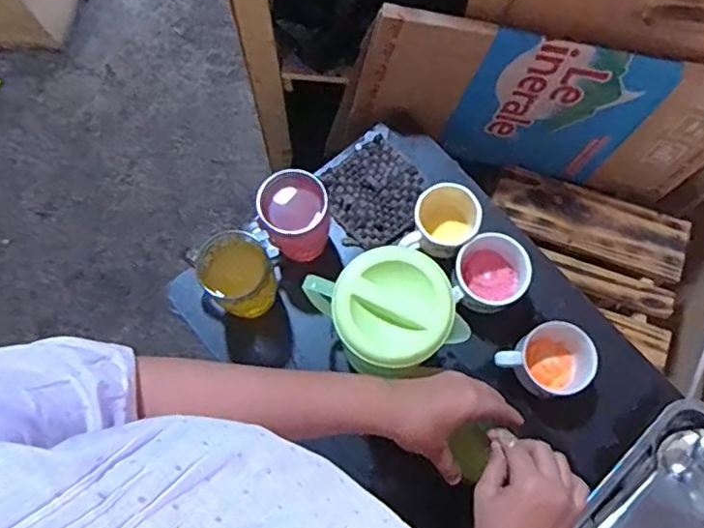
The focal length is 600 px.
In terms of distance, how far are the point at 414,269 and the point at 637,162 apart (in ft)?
1.744

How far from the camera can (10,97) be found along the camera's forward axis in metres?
1.701

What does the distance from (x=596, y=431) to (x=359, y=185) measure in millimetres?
421

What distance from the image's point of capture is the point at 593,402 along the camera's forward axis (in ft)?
2.361

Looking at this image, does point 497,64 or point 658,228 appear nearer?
point 497,64

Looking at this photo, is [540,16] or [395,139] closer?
[540,16]

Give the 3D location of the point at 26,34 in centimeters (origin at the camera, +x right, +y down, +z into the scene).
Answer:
(-87.0, -61.6, 164.5)

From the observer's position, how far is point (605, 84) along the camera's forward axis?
750 mm

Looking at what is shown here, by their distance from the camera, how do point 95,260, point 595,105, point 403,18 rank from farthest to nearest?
1. point 95,260
2. point 595,105
3. point 403,18

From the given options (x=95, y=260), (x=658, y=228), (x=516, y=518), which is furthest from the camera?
(x=95, y=260)

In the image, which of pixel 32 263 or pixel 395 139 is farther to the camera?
pixel 32 263

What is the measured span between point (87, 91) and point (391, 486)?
57.82 inches

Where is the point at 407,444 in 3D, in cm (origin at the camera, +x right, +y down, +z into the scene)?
(4.9, 15.7, 52.2)

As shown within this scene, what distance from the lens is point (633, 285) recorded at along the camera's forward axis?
34.41 inches

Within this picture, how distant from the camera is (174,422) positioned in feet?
1.063

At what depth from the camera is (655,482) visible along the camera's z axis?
2.226 ft

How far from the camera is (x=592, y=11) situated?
69.4cm

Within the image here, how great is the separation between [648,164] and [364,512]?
75.2 centimetres

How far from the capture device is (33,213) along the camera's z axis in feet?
5.253

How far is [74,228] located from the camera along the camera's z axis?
1.585 metres

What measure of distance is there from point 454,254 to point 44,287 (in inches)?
47.60

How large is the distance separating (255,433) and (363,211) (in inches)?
17.95

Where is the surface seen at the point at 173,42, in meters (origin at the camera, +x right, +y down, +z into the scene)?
(-0.510, -0.637, 1.738)
